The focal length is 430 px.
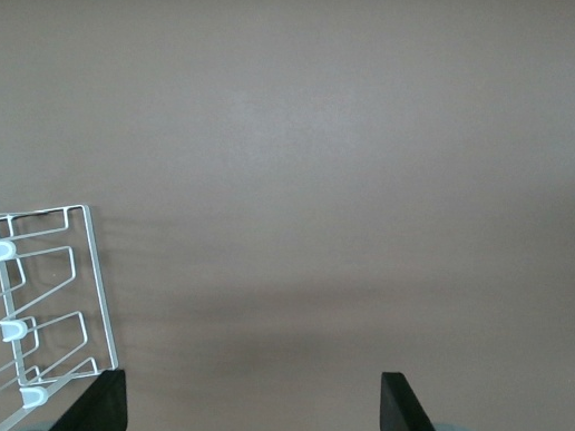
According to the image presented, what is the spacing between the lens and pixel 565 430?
584 millimetres

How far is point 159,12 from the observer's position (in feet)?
1.834

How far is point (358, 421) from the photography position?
586mm

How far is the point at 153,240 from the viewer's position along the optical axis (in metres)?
0.576

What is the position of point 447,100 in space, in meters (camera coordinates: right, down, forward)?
(0.208, -0.149, 0.561)

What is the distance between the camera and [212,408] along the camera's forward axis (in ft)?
1.929

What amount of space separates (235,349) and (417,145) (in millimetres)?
363

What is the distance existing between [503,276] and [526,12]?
0.343 metres

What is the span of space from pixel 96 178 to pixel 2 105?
0.159m

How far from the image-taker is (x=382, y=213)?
570 mm

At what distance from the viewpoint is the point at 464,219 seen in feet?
1.870

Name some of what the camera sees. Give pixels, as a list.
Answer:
- rack (46,300)

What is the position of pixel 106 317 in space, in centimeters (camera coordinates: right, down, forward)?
(-24.4, 13.8, 57.8)

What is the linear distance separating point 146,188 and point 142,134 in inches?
2.85

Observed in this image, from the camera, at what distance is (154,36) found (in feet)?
1.839
